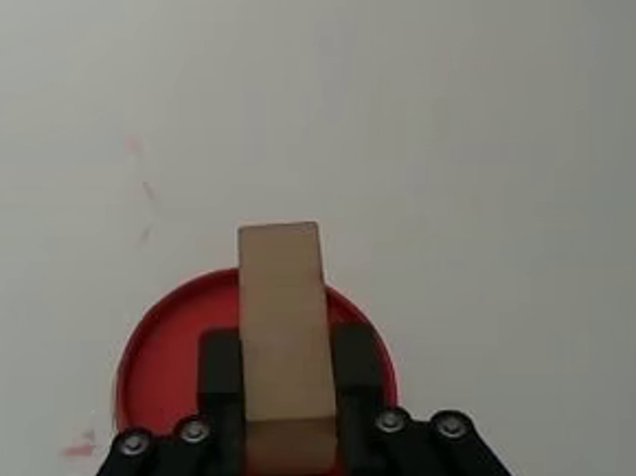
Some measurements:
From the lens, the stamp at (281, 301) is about 17.4 cm away.
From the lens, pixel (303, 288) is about 17.5 cm away.
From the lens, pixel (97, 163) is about 24.8 cm away.
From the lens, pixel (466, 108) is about 27.3 cm away.
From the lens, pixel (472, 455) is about 14.7 cm away.
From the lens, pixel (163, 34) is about 27.7 cm away.
